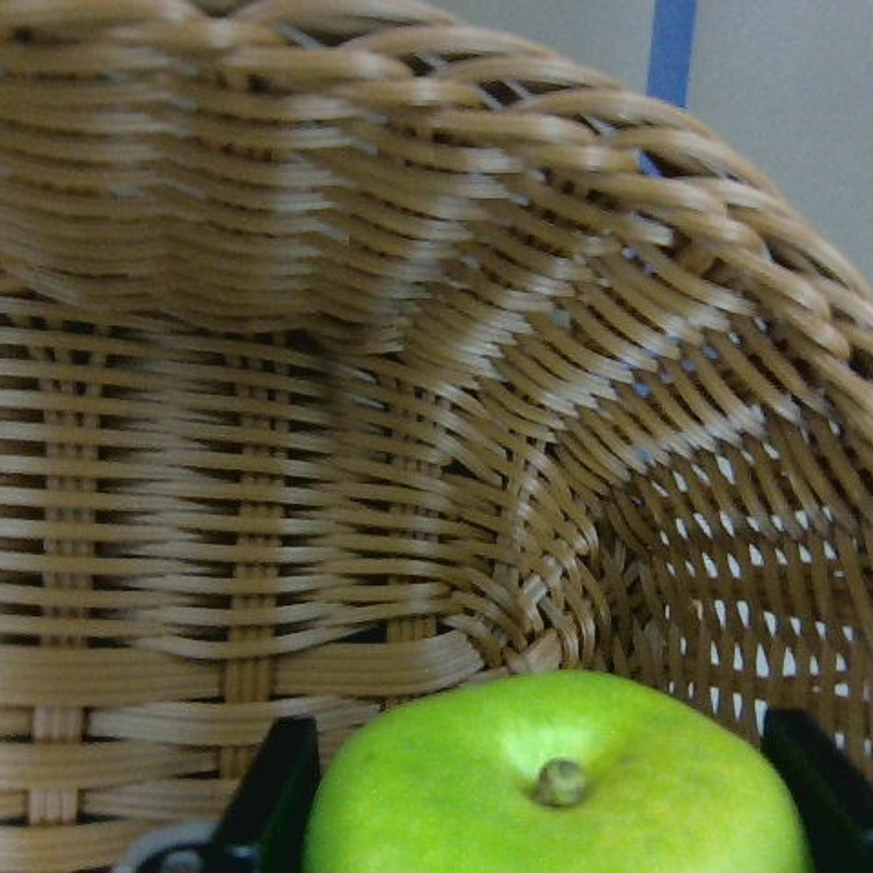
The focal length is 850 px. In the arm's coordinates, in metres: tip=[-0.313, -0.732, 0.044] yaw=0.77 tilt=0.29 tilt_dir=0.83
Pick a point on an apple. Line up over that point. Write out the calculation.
Apple: pixel (568, 772)
Spot straight below the gripper: (495, 692)
Gap right in the image ≈ -0.006 m (measured in the arm's xy plane; from this camera angle, the point appears right of the landing spot)
Gap up in the image ≈ 0.010 m (measured in the arm's xy plane; from this camera angle, the point appears below the landing spot)
Image right, in the arm's axes = (cos(yaw), sin(yaw)) = (cos(0.77), sin(0.77)) = (0.718, 0.696)
Image up, in the arm's axes = (-sin(yaw), cos(yaw)) = (-0.696, 0.718)
Move = gap right × image right + gap up × image up = -0.006 × (0.718, 0.696) + 0.010 × (-0.696, 0.718) = (-0.011, 0.003) m
New position = tip + move = (-0.313, -0.732) + (-0.011, 0.003) = (-0.324, -0.729) m
Length of the move = √((-0.011)² + 0.003²) = 0.011 m
Already lined up (within 0.02 m)? 0.011 < 0.02, so yes
